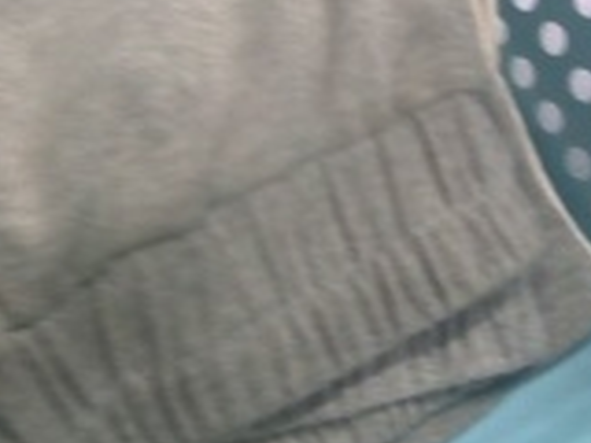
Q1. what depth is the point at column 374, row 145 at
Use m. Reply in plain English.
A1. The point at column 374, row 145 lies at roughly 0.170 metres from the camera.

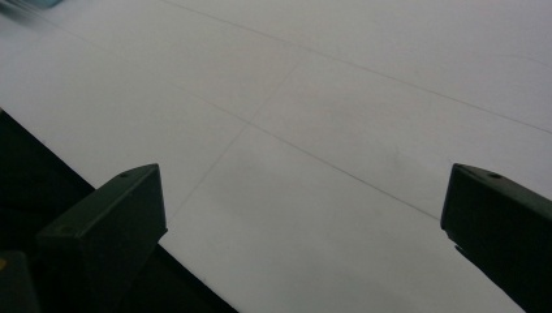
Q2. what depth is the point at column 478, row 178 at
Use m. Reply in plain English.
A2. The point at column 478, row 178 lies at roughly 0.079 metres from the camera.

